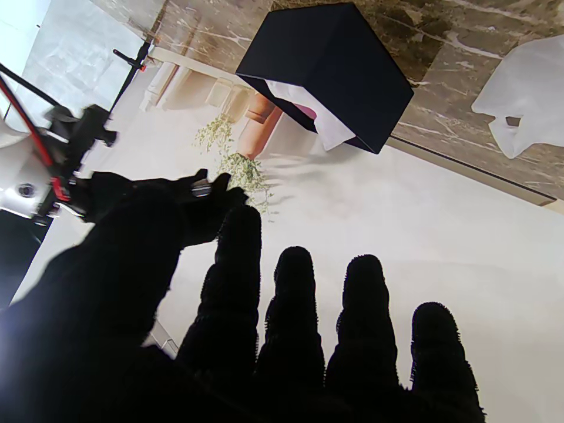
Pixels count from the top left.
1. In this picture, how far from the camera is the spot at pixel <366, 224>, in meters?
The range from the camera to the spot at pixel <366, 224> is 0.609 meters.
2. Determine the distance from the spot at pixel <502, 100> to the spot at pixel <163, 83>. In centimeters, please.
The segment joining the spot at pixel <502, 100> and the spot at pixel <163, 83> has a length of 96.2 centimeters.
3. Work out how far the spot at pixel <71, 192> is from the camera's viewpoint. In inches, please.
The spot at pixel <71, 192> appears at a camera distance of 11.0 inches.
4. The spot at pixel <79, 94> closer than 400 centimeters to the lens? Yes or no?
Yes
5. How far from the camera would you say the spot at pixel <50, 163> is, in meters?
In this image, the depth of the spot at pixel <50, 163> is roughly 0.262 meters.
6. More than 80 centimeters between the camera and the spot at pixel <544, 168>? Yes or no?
No
